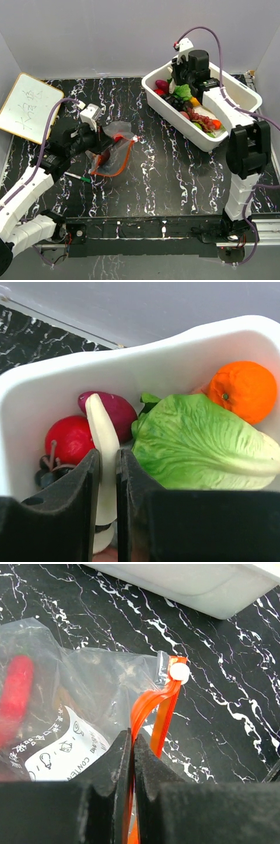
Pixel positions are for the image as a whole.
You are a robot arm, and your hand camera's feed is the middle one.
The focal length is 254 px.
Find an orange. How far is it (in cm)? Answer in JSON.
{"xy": [244, 390], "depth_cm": 25.5}
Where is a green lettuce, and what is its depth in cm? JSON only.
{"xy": [202, 445], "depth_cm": 25.4}
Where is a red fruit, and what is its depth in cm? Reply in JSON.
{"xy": [70, 440], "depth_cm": 28.1}
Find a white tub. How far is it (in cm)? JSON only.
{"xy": [20, 393], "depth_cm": 23.3}
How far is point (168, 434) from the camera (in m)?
0.258
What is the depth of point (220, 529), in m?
0.031
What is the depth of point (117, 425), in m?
0.289
